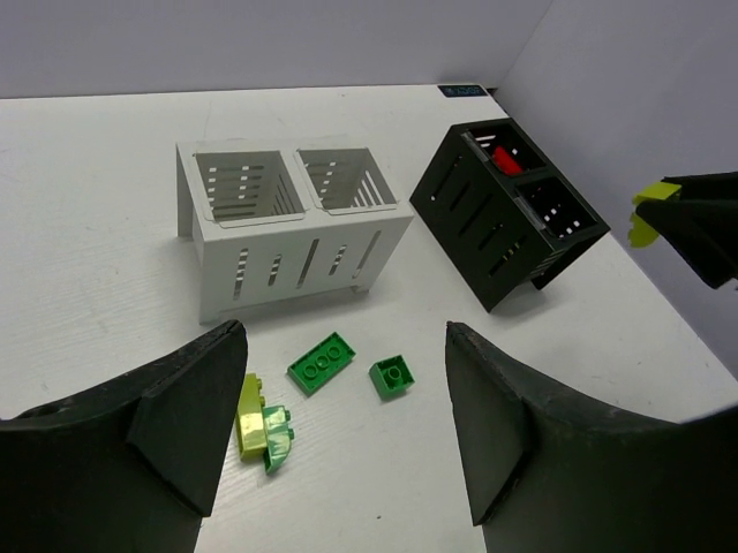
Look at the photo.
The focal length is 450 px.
the yellow-green lego located at column 249, row 417 fingertip range (cm): 25.5
gripper tip distance to the black box located at column 503, row 212 (cm): 38.9
lateral correction for the white box located at column 285, row 218 (cm; positive means right): -5.7
the white box located at column 285, row 218 distance along gripper axis (cm): 18.9
